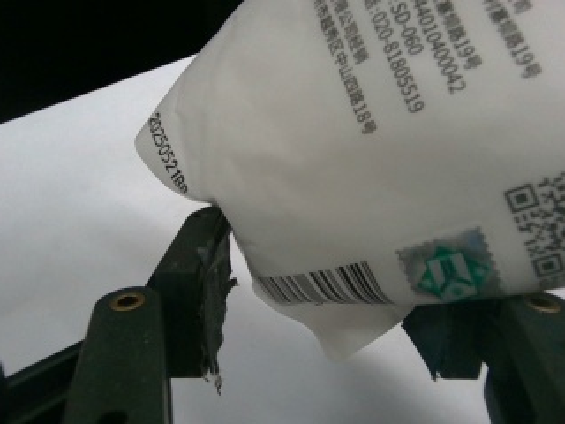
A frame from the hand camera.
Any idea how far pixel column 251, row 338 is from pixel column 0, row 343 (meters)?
0.109
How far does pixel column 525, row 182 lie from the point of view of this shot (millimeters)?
66
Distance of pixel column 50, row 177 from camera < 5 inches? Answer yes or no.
No
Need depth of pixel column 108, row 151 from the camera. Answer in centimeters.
28.6
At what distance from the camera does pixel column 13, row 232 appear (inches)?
8.6
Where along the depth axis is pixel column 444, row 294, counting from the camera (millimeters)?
67
